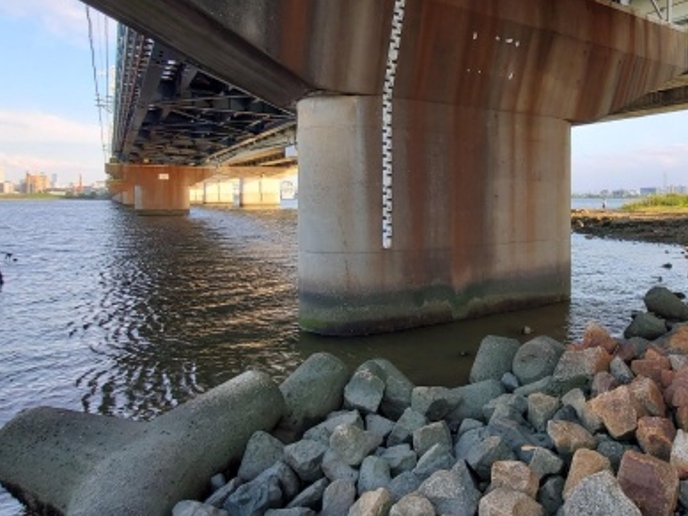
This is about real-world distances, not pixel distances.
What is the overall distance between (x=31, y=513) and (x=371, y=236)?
5.35m

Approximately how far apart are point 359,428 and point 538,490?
182 cm

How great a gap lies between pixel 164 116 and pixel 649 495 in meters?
34.1

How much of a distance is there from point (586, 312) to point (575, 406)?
6.36 meters

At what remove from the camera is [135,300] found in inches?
564

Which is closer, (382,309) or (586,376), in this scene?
(586,376)

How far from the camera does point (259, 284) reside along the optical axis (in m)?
15.5

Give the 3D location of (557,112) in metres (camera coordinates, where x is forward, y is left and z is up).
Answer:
(10.64, -4.36, 2.97)

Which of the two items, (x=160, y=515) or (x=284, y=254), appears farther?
(x=284, y=254)

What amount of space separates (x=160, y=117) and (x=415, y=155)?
2905 cm

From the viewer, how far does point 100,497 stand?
4.31 meters

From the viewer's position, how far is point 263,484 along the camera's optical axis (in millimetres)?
4499

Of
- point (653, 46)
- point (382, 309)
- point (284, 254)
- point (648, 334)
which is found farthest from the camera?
point (284, 254)

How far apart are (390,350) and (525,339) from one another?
2.16m

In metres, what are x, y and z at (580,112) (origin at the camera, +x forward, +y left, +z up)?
(10.98, -5.03, 3.09)

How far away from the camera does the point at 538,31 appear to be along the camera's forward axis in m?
9.47

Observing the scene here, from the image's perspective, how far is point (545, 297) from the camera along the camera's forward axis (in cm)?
1085

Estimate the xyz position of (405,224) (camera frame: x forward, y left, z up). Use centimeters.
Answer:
(917, -105, 57)

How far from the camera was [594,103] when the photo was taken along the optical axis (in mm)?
11014

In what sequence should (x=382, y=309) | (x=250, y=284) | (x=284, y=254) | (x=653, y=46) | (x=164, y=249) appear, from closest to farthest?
(x=382, y=309)
(x=653, y=46)
(x=250, y=284)
(x=284, y=254)
(x=164, y=249)

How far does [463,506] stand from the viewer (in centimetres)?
357

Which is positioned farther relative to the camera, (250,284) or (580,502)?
(250,284)

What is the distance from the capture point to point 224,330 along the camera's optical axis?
10.5 metres
